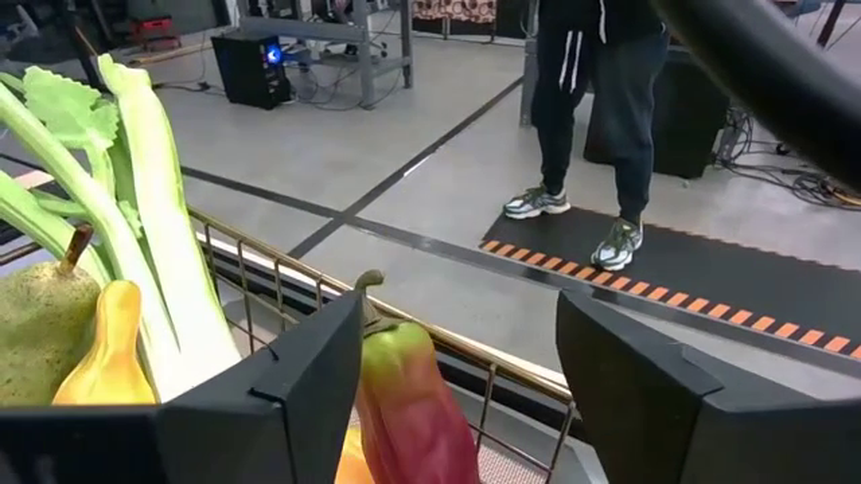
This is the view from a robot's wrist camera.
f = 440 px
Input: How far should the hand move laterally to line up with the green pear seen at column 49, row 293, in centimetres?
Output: 16.9 centimetres to the left
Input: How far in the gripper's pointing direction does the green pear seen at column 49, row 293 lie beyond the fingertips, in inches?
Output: 2.6 inches
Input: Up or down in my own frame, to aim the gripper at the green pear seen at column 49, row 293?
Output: down
